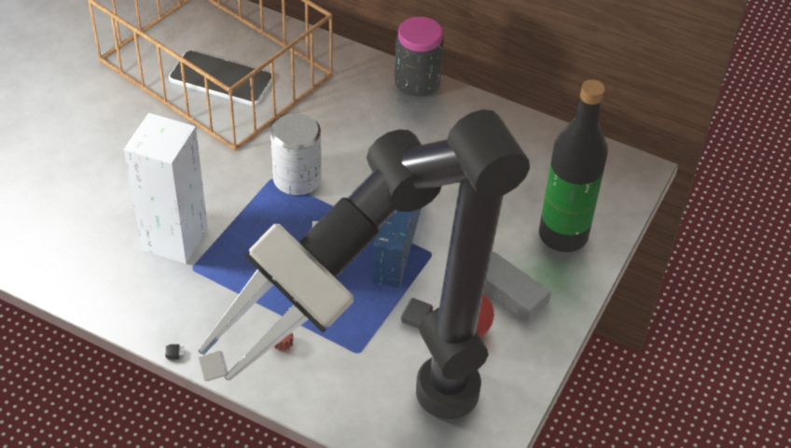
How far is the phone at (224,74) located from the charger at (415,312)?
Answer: Straight line: 57 cm.
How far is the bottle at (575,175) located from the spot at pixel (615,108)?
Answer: Straight line: 46 cm.
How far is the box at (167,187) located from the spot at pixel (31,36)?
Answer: Straight line: 59 cm.
